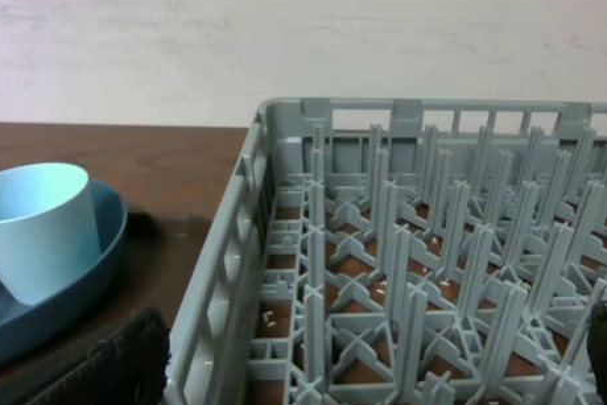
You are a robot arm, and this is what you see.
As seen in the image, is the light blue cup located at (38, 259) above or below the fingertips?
Above

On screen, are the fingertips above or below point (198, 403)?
Above

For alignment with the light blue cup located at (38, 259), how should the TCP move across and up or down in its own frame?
21.5 cm to the left and 8.8 cm down

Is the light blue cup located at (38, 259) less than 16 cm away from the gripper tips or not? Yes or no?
No

